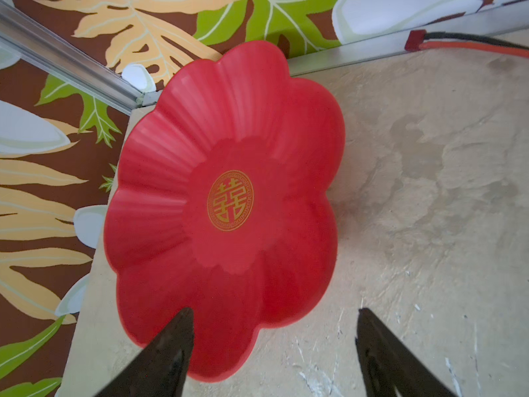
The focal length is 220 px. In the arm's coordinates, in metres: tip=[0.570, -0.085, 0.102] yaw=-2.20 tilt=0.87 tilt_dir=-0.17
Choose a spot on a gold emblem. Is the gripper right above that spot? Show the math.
Gold emblem: pixel (231, 197)
Spot straight below the gripper: (303, 310)
Offset right in the picture ≈ -0.097 m
Offset up in the picture ≈ 0.088 m
Picture right, in the arm's axes = (cos(yaw), sin(yaw)) = (cos(-2.20), sin(-2.20)) = (-0.589, -0.808)
Picture up, in the arm's axes = (-sin(yaw), cos(yaw)) = (0.808, -0.589)
Move = offset right * picture right + offset up * picture up = -0.097 * (-0.589, -0.808) + 0.088 * (0.808, -0.589) = (0.128, 0.027) m
New position = tip + move = (0.570, -0.085) + (0.128, 0.027) = (0.698, -0.058) m
Length of the move = sqrt(0.128^2 + 0.027^2) = 0.131 m
Lined up (within 0.02 m)? 0.131 >= 0.02, so no
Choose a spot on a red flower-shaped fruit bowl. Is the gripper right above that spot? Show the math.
Red flower-shaped fruit bowl: pixel (222, 237)
Spot straight below the gripper: (303, 310)
Offset right in the picture ≈ -0.107 m
Offset up in the picture ≈ 0.048 m
Picture right, in the arm's axes = (cos(yaw), sin(yaw)) = (cos(-2.20), sin(-2.20)) = (-0.589, -0.808)
Picture up, in the arm's axes = (-sin(yaw), cos(yaw)) = (0.808, -0.589)
Move = offset right * picture right + offset up * picture up = -0.107 * (-0.589, -0.808) + 0.048 * (0.808, -0.589) = (0.102, 0.058) m
New position = tip + move = (0.570, -0.085) + (0.102, 0.058) = (0.672, -0.027) m
Length of the move = sqrt(0.102^2 + 0.058^2) = 0.117 m
Lined up (within 0.02 m)? 0.117 >= 0.02, so no
